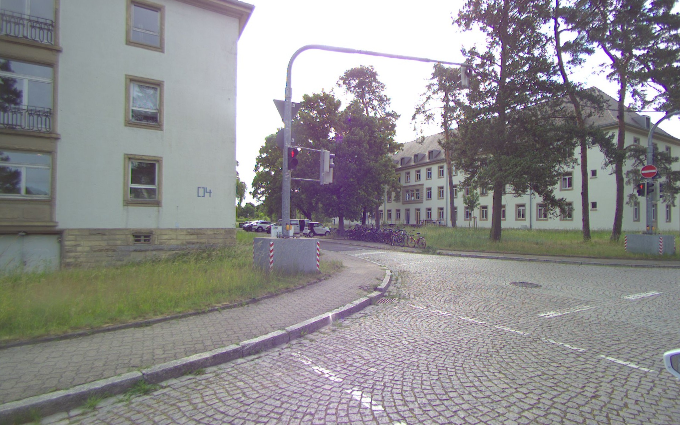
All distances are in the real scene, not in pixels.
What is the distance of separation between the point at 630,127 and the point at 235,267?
47.1m

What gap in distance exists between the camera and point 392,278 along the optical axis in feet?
33.2

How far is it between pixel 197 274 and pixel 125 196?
1082 cm

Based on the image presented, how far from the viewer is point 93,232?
1508cm

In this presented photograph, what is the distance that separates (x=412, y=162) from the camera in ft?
214

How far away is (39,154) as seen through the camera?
1769 cm

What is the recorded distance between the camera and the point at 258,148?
5871 centimetres

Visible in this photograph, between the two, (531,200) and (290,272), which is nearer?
(290,272)

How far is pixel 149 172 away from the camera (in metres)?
18.8

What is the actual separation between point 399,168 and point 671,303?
211ft

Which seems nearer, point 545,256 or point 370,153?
point 545,256

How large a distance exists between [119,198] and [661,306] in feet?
60.4

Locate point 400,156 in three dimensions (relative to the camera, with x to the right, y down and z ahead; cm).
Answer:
(1170, -1143, 7103)

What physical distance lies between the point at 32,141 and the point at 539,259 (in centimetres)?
2128

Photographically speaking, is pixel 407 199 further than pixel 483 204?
Yes

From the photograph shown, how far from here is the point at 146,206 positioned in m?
16.1

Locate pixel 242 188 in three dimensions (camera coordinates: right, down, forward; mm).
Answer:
(-10645, -2734, 36924)

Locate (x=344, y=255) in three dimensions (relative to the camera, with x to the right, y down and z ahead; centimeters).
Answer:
(8, 172, 1530)

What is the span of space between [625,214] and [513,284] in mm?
40742

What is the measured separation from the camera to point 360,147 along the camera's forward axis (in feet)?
93.7

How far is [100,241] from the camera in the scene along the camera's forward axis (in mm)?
15180

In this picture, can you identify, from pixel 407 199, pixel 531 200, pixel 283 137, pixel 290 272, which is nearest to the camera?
pixel 290 272

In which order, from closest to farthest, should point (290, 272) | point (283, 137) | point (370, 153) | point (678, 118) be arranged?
point (290, 272) → point (283, 137) → point (678, 118) → point (370, 153)
